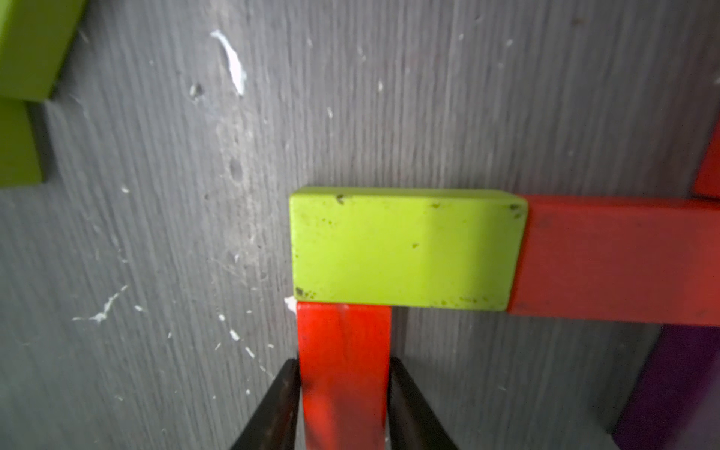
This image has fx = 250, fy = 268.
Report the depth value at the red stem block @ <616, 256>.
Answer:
Approx. 0.060 meters
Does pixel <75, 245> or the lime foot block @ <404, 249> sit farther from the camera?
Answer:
Pixel <75, 245>
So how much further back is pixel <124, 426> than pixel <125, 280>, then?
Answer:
Approx. 0.022 meters
